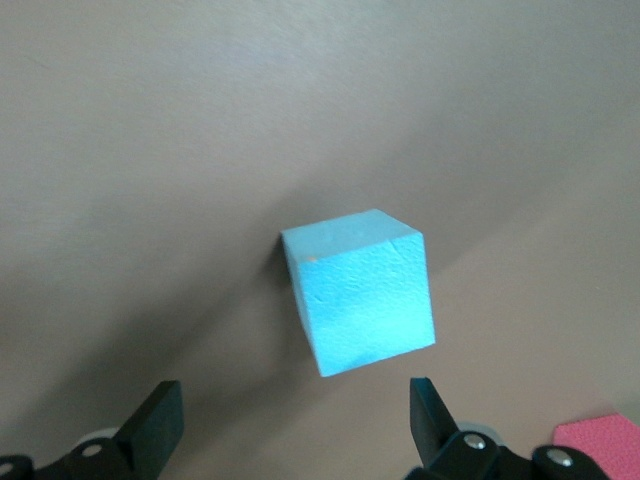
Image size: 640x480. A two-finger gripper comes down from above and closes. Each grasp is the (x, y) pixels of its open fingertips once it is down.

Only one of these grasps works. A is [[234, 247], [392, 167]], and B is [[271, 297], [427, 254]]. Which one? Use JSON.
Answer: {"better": "B", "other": "slips"}

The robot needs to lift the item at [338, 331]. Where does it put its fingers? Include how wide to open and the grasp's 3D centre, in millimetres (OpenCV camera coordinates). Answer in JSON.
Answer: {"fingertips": [[296, 343], [412, 224]], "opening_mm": 90, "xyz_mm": [17, 23, 209]}

